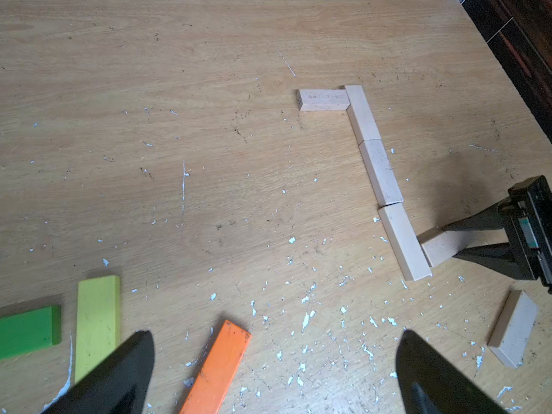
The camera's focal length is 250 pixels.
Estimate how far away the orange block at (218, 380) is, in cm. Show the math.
True size ≈ 2.8 cm
Endpoints: (200, 371), (229, 385)
Apparent size = √((229 - 200)² + (385 - 371)²) = 32 px
Depth = focal length · true size / apparent size = 250 · 2.8 / 32 = 21.9 cm
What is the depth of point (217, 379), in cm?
22.3
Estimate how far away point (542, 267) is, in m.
0.246
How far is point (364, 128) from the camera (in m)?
0.362
